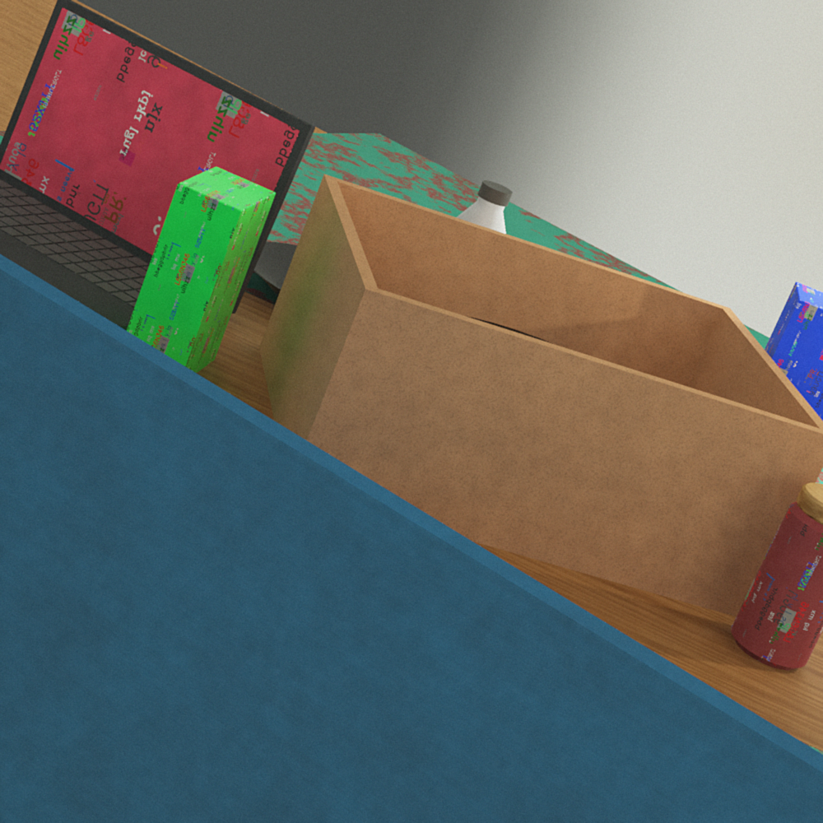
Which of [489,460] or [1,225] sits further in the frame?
[1,225]

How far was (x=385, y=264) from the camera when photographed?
1.832 meters

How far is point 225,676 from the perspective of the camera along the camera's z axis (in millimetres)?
1214

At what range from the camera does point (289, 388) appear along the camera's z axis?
5.529 feet

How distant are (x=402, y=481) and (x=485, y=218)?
405 millimetres

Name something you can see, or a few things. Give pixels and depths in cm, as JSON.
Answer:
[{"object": "box", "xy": [200, 266], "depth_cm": 166.1}]

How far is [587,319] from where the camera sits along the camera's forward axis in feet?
6.167

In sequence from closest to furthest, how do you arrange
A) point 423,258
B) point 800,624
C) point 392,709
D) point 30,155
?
point 392,709 → point 800,624 → point 423,258 → point 30,155

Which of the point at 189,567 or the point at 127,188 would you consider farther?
the point at 127,188

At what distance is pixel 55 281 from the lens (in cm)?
177.9

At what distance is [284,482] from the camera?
1178 millimetres

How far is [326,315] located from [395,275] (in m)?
0.217

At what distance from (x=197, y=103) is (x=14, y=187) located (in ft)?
0.706

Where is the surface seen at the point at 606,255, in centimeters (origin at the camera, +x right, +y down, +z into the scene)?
(25.4, -20.3, 269.3)

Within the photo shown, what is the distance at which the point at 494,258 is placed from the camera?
184.4 centimetres

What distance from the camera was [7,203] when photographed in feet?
6.312

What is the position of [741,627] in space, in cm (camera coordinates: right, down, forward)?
(25.8, 16.9, 162.0)

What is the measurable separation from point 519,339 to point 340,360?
137mm
